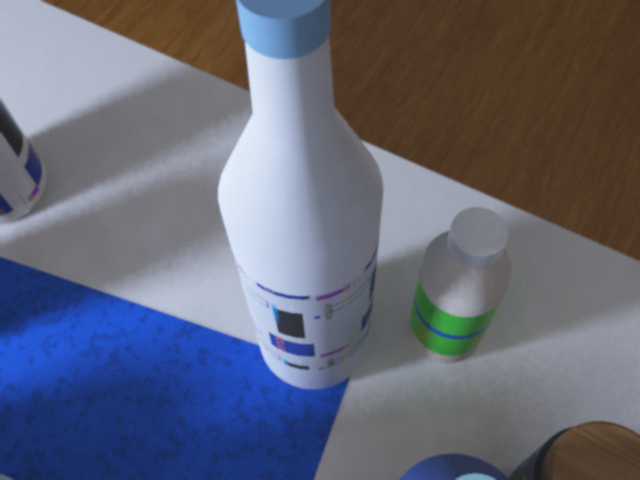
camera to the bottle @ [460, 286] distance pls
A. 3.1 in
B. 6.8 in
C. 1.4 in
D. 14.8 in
D.
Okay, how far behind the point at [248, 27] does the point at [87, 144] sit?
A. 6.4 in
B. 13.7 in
B.
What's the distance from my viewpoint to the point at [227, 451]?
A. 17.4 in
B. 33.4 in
A.
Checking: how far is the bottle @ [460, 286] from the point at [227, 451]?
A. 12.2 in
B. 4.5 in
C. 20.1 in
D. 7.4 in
D.
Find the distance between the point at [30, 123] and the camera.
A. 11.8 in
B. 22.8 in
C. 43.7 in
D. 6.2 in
B.
